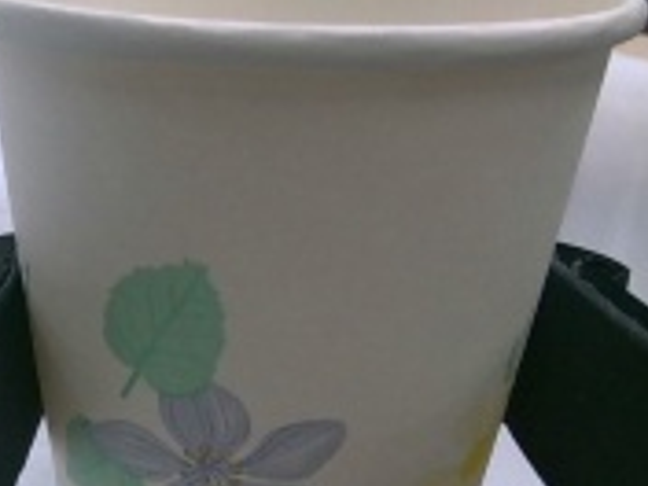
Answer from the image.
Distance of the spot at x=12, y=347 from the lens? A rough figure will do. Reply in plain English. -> The picture puts the spot at x=12, y=347 at a depth of 82 mm.
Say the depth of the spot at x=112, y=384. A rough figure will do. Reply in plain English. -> The camera sees the spot at x=112, y=384 at a depth of 78 mm.
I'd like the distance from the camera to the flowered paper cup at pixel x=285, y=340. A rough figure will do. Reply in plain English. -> The distance from the camera to the flowered paper cup at pixel x=285, y=340 is 72 mm.
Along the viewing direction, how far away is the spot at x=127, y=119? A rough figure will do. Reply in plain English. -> The picture puts the spot at x=127, y=119 at a depth of 64 mm.
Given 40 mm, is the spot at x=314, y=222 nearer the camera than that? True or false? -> False.
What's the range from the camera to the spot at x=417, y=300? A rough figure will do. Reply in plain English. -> The depth of the spot at x=417, y=300 is 73 mm.
